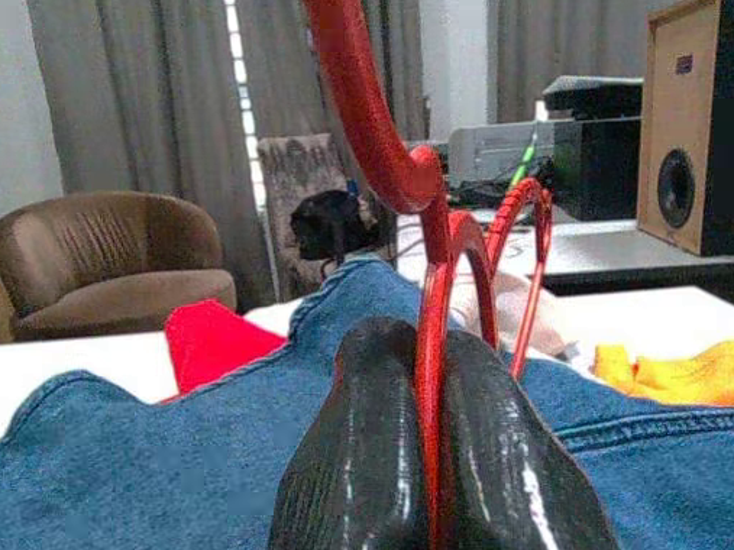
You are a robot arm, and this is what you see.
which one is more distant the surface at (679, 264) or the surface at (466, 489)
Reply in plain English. The surface at (679, 264).
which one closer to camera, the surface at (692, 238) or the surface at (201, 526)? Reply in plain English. Looks like the surface at (201, 526).
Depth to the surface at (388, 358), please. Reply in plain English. About 8 cm from the camera.
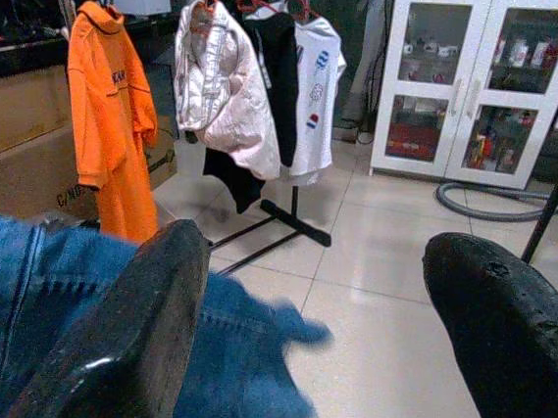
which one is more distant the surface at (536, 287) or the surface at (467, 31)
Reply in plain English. The surface at (467, 31).
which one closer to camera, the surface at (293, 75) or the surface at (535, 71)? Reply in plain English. Looks like the surface at (293, 75).
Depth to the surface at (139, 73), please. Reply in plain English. About 103 cm from the camera.
